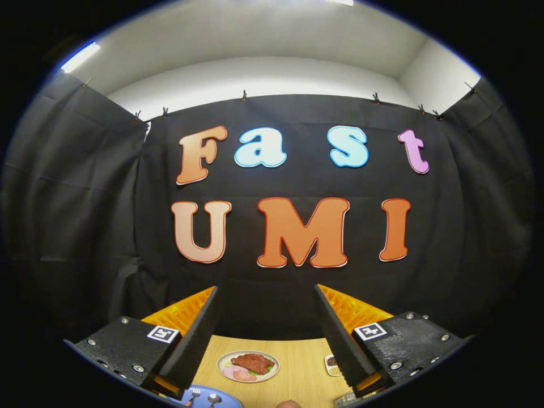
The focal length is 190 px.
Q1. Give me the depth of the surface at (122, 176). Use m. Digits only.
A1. 0.761

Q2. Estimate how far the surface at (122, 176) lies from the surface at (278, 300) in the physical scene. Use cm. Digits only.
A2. 105.9

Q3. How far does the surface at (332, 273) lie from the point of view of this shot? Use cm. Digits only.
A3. 66.5

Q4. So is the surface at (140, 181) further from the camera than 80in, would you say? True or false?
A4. False

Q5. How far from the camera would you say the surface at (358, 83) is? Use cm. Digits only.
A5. 112.2

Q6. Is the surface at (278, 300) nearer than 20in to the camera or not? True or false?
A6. False

